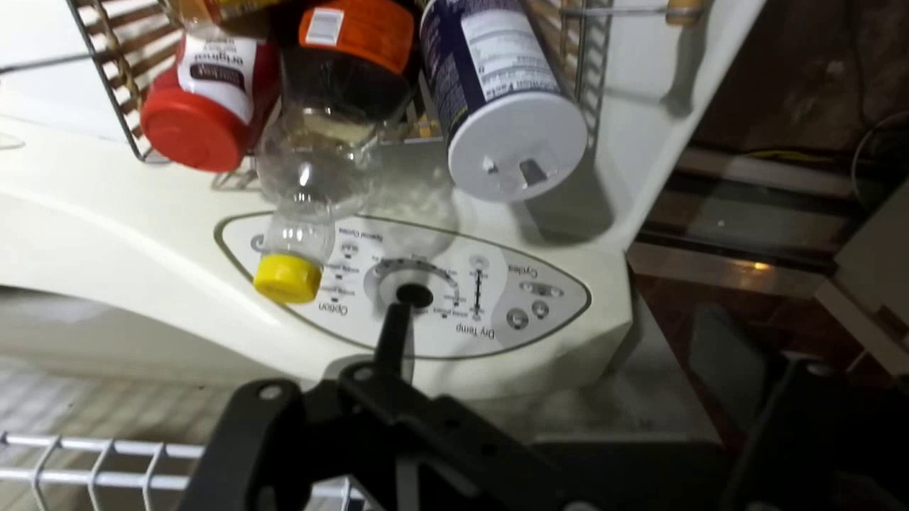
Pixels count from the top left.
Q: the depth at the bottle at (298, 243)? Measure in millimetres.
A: It's about 288 millimetres away.
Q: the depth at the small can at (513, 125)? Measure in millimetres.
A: It's about 293 millimetres away.
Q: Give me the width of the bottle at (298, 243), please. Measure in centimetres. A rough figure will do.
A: Roughly 4 centimetres.
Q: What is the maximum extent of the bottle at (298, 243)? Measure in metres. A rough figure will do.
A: My estimate is 0.07 metres.
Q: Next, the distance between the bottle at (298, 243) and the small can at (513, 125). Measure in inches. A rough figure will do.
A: About 5 inches, straight-line.
